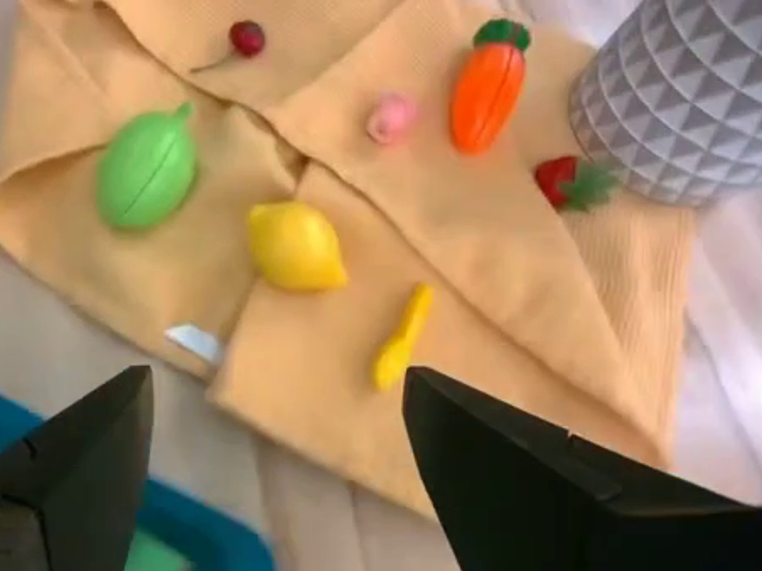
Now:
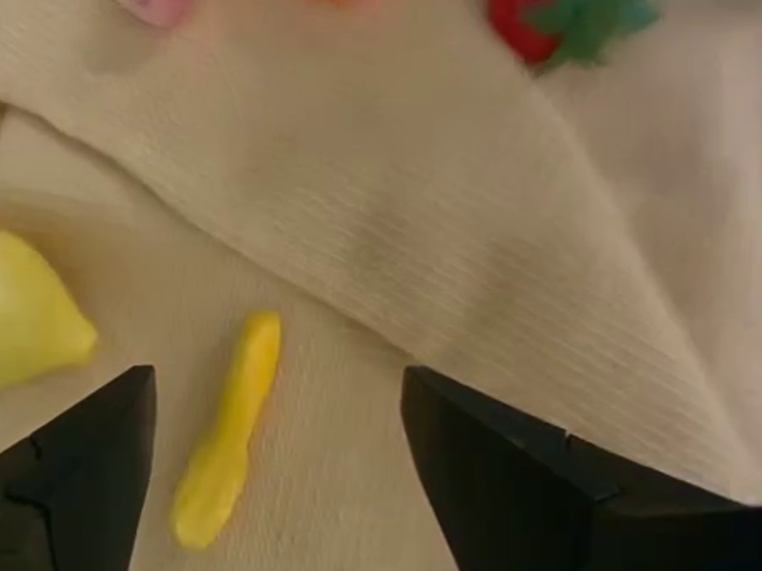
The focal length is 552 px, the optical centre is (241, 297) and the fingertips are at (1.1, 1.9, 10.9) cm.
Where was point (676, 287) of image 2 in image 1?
[611, 313]
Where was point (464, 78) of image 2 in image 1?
[525, 204]
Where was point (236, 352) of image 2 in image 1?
[413, 299]
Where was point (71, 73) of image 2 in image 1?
[342, 153]
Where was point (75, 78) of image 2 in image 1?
[344, 156]
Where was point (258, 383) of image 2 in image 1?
[421, 316]
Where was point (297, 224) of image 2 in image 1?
[448, 247]
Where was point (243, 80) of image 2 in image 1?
[421, 178]
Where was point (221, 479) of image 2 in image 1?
[399, 358]
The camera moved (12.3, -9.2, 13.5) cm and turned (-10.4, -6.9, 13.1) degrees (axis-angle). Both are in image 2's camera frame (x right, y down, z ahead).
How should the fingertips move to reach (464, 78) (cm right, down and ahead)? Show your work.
Match in image 1: (525, 204)
Lens distortion: small
Without the rotation = (525, 204) rotated by (10.4, 6.9, -13.1) degrees = (591, 5)
Disparity in x = 591 - 464 = 127 px
Pixels from centre = 591 - 241 = 350 px
Depth = (focal length * move right - pixels from centre * move ahead) / disparity = (552 * 12.3 - 350 * 13.5) / 127 = (6789.6 - 4725) / 127 = 2064.6 / 127 = 16.3 cm
Right of the camera = (x - centre x) * depth / focal length = (464 - 241) * 16.3 / 552 = 6.6 cm
Down from the camera = (y - centre y) * depth / focal length = (78 - 297) * 16.3 / 552 = -6.5 cm
Offset = (right, down, depth) - fingertips = (6.6, -6.5, 16.3) - (1.1, 1.9, 10.9) = (5.5, -8.4, 5.4) cm
Would the fingertips close on that exact spot? no
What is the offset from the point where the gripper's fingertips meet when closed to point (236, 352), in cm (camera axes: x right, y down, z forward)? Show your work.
Match in image 1: (413, 299)
Lens distortion: small
Without the rotation = (413, 299) rotated by (10.4, 6.9, -13.1) degrees = (477, 146)
Disparity in x = 477 - 236 = 241 px
Pixels from centre = 477 - 241 = 236 px
Depth = (focal length * move right - pixels from centre * move ahead) / disparity = (552 * 12.3 - 236 * 13.5) / 241 = (6789.6 - 3186) / 241 = 3603.6 / 241 = 15.0 cm
Right of the camera = (x - centre x) * depth / focal length = (236 - 241) * 15.0 / 552 = -0.1 cm
Down from the camera = (y - centre y) * depth / focal length = (352 - 297) * 15.0 / 552 = 1.5 cm
Offset = (right, down, depth) - fingertips = (-0.1, 1.5, 15.0) - (1.1, 1.9, 10.9) = (-1.2, -0.4, 4.1) cm
Would the fingertips close on that exact spot? no
